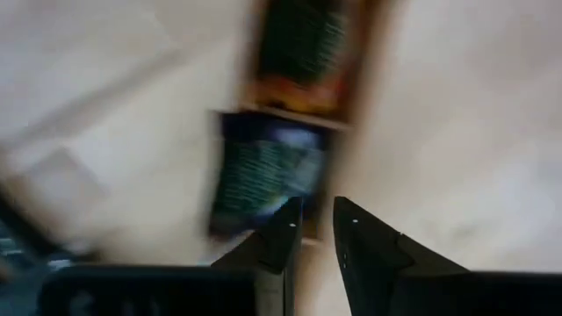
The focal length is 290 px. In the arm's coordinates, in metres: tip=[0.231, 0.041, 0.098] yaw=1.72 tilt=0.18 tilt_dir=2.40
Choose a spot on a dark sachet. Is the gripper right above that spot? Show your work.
Dark sachet: at (268, 179)
Going straight down, the gripper lands at: (286, 169)
Gap right in the image: about -0.011 m
Gap up in the image: about -0.005 m
Image right, in the arm's axes = (cos(yaw), sin(yaw)) = (cos(1.72), sin(1.72)) = (-0.149, 0.989)
Image up, in the arm's axes = (-sin(yaw), cos(yaw)) = (-0.989, -0.149)
Move = gap right * image right + gap up * image up = -0.011 * (-0.149, 0.989) + (-0.005) * (-0.989, -0.149) = (0.007, -0.010) m
Goal = tip + move = (0.231, 0.041) + (0.007, -0.010) = (0.238, 0.031) m
Distance to move = sqrt(0.007^2 + (-0.010)^2) = 0.012 m
Lined up (within 0.02 m)? 0.012 < 0.02, so yes
